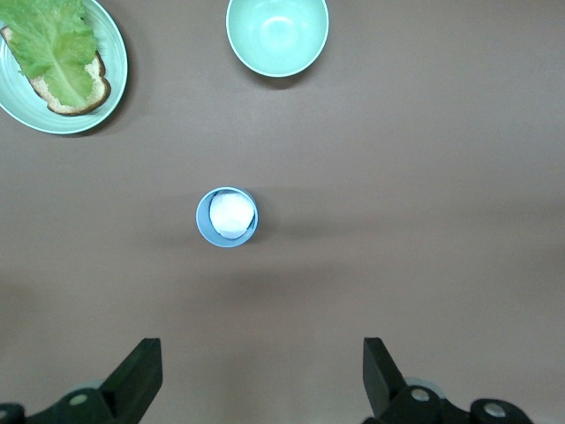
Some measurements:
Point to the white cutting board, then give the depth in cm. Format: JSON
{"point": null, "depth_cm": null}
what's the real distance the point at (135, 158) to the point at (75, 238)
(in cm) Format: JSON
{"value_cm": 16.3}
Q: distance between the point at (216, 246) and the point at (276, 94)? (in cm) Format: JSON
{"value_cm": 25.6}
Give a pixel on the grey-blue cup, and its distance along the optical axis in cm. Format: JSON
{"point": [230, 217], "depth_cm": 53.6}
